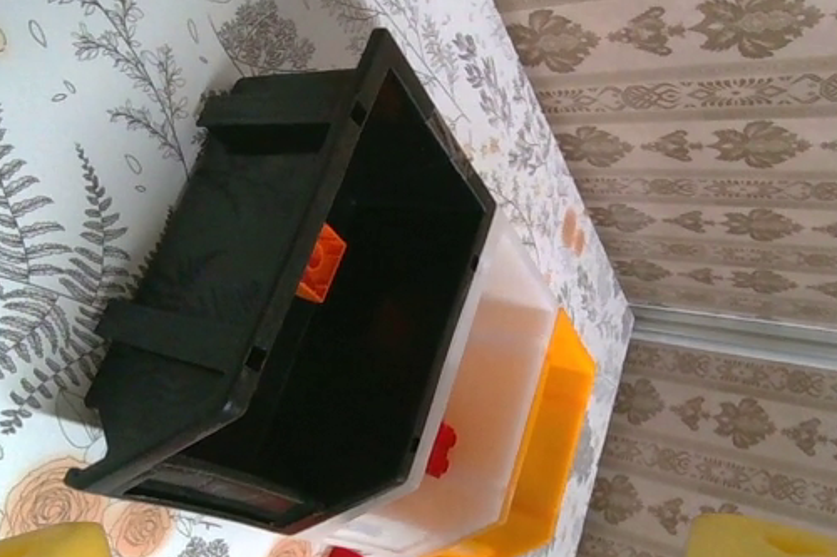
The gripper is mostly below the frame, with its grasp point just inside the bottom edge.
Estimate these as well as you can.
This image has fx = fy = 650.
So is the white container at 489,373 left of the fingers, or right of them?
The white container at 489,373? right.
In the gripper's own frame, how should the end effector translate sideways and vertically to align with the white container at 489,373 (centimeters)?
Move 6 centimeters right and 14 centimeters down.
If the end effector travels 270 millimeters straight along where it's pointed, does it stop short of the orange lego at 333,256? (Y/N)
N.
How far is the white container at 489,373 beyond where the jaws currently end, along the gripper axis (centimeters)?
28 centimeters.
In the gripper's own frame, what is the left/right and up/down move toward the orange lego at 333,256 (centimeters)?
Go 3 centimeters left and 4 centimeters down.
